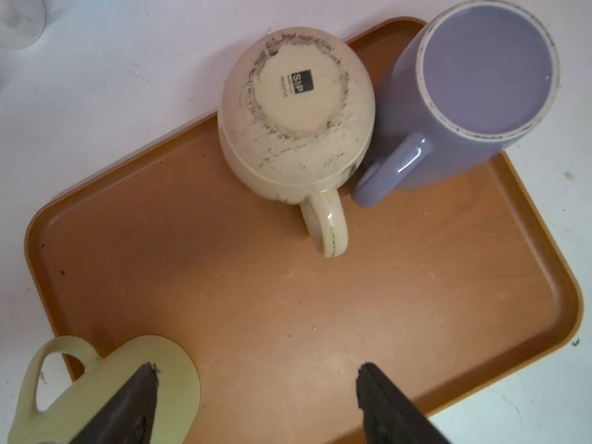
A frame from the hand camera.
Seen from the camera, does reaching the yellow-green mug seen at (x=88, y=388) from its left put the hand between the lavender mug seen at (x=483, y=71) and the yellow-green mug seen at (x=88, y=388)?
No.
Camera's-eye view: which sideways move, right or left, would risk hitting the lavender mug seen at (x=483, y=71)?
Right.
